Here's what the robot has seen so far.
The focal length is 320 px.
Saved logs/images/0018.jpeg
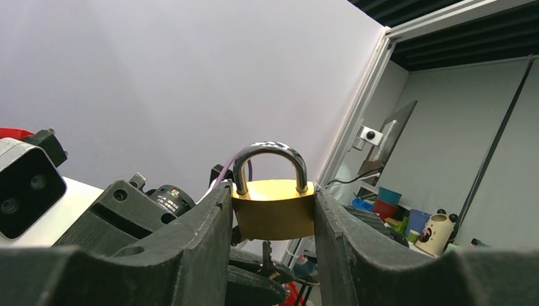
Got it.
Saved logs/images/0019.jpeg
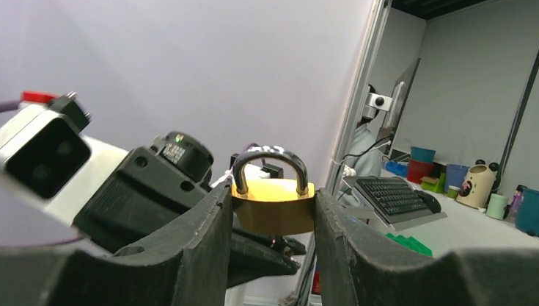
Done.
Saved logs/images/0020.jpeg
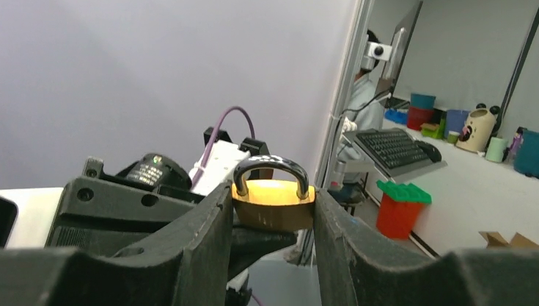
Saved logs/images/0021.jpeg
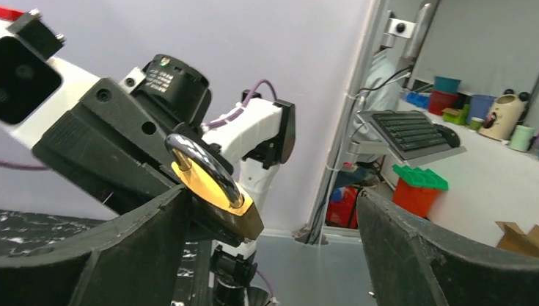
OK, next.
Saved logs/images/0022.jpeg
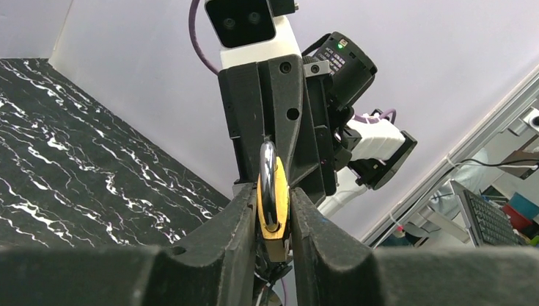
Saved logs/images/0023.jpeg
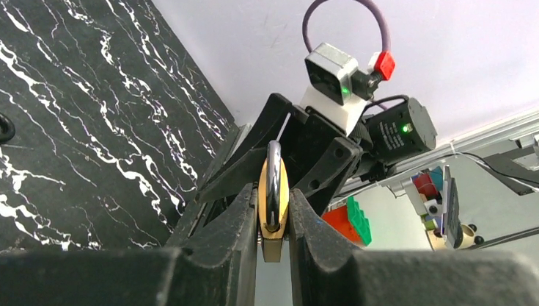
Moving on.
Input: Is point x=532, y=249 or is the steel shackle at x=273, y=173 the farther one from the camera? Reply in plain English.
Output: Of point x=532, y=249 and the steel shackle at x=273, y=173, the more distant from the viewpoint is point x=532, y=249.
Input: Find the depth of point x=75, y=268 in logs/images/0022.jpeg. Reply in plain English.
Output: The depth of point x=75, y=268 in logs/images/0022.jpeg is 33 millimetres.
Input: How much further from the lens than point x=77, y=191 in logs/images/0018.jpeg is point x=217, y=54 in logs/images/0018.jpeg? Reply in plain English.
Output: Behind point x=77, y=191 in logs/images/0018.jpeg, at a greater camera distance, sits point x=217, y=54 in logs/images/0018.jpeg, by 567 millimetres.
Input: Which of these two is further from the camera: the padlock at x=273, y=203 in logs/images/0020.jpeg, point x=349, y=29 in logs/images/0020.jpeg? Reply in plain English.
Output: Between the padlock at x=273, y=203 in logs/images/0020.jpeg and point x=349, y=29 in logs/images/0020.jpeg, the more distant from the lens is point x=349, y=29 in logs/images/0020.jpeg.
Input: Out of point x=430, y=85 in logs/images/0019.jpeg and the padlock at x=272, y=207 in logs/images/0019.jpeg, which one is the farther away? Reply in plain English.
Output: Of point x=430, y=85 in logs/images/0019.jpeg and the padlock at x=272, y=207 in logs/images/0019.jpeg, the one farther from the camera is point x=430, y=85 in logs/images/0019.jpeg.
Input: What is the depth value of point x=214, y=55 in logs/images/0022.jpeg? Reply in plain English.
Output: The range from the camera to point x=214, y=55 in logs/images/0022.jpeg is 822 millimetres.
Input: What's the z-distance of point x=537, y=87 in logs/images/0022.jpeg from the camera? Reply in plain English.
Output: The depth of point x=537, y=87 in logs/images/0022.jpeg is 682 millimetres.
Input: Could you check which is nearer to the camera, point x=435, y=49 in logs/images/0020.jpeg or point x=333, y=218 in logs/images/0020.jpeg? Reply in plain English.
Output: Of point x=435, y=49 in logs/images/0020.jpeg and point x=333, y=218 in logs/images/0020.jpeg, the one in front from the camera's view is point x=333, y=218 in logs/images/0020.jpeg.
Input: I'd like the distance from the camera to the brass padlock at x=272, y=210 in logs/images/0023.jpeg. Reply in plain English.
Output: The brass padlock at x=272, y=210 in logs/images/0023.jpeg sits 124 millimetres from the camera.
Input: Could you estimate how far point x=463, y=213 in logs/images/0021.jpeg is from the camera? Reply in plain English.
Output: Along the camera's viewing axis, point x=463, y=213 in logs/images/0021.jpeg is 2520 millimetres out.
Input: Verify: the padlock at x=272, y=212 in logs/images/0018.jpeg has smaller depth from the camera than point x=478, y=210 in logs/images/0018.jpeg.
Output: Yep
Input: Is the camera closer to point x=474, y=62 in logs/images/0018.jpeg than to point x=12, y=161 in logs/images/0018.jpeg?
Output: Nope
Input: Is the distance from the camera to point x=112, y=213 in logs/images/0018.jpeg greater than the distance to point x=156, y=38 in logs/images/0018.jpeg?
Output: Nope
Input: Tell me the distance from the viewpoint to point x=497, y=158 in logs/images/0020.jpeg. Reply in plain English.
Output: The camera sees point x=497, y=158 in logs/images/0020.jpeg at a depth of 2313 millimetres.
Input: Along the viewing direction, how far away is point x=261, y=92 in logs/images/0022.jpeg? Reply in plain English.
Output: The estimated depth of point x=261, y=92 in logs/images/0022.jpeg from the camera is 207 millimetres.
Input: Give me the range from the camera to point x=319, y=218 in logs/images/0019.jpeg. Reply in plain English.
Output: The distance from the camera to point x=319, y=218 in logs/images/0019.jpeg is 116 millimetres.
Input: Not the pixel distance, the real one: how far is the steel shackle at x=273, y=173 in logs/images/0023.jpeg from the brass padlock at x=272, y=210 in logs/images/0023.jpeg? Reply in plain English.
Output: The actual distance between the steel shackle at x=273, y=173 in logs/images/0023.jpeg and the brass padlock at x=272, y=210 in logs/images/0023.jpeg is close to 15 millimetres.
